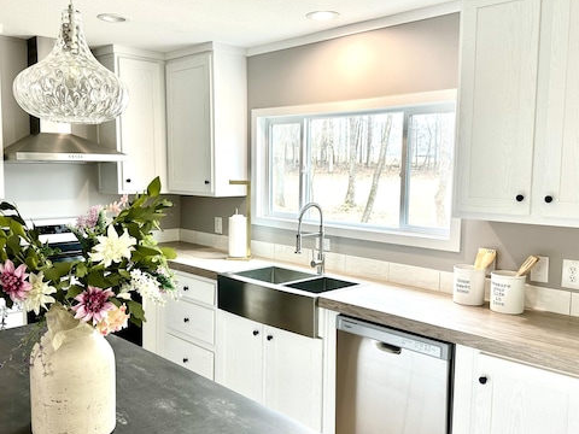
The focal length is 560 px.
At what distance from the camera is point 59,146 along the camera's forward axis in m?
3.48

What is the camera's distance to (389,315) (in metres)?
2.40

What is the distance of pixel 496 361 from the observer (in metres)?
2.09

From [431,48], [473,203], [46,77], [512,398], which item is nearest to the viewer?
[46,77]

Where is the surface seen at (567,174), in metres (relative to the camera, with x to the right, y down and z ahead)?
(1.05, -0.16, 2.17)

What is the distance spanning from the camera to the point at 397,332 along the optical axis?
239cm

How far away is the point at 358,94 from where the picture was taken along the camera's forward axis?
10.7 feet

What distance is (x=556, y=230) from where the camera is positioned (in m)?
2.50

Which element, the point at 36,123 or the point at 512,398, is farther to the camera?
the point at 36,123

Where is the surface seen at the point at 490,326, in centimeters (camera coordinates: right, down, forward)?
(80, 43, 225)

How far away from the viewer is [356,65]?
3257 mm

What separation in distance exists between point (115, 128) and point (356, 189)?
1.75 metres

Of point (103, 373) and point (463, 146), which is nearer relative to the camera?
point (103, 373)

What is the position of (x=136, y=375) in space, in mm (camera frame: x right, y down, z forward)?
(-479, 498, 1740)

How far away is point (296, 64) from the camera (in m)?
3.60

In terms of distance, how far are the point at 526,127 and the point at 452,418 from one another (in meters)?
1.19

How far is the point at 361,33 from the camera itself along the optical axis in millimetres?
3219

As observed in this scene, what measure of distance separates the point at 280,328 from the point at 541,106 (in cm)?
156

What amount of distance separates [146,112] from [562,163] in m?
2.81

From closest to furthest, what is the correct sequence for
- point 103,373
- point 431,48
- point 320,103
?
point 103,373
point 431,48
point 320,103

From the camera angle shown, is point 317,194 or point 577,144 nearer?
point 577,144

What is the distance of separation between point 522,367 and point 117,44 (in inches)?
125

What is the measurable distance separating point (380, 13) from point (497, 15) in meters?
0.82
